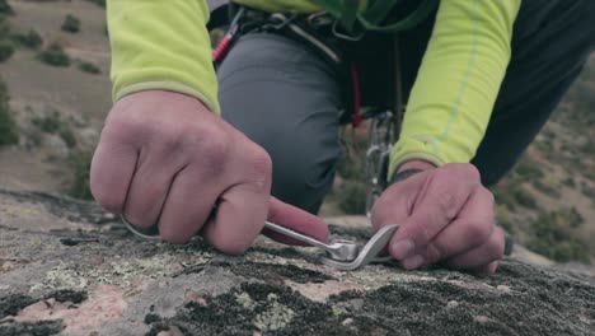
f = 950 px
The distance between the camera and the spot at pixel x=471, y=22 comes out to 80 cm.
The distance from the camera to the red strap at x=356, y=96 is 98 cm.
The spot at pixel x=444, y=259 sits 66 cm from the camera.
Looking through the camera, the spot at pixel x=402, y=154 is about 75 cm away.
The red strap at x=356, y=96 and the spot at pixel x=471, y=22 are 20 cm apart.
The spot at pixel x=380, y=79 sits 101 cm from the camera.
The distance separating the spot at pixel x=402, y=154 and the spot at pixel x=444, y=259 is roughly 12 cm.
